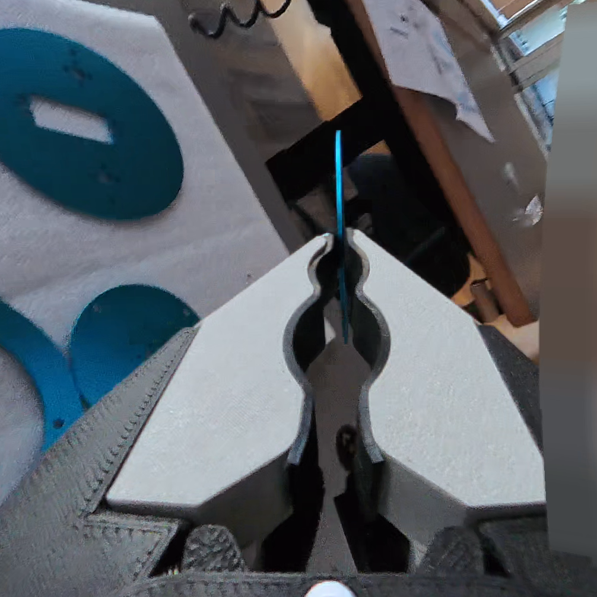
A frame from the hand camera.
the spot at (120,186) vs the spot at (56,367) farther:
spot at (120,186)
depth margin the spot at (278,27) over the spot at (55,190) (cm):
197.6
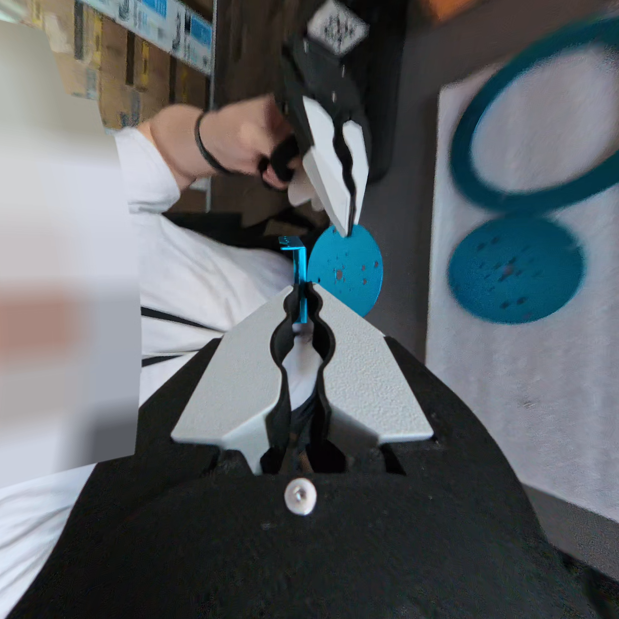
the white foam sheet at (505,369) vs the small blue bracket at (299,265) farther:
white foam sheet
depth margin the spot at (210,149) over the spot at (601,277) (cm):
11.8
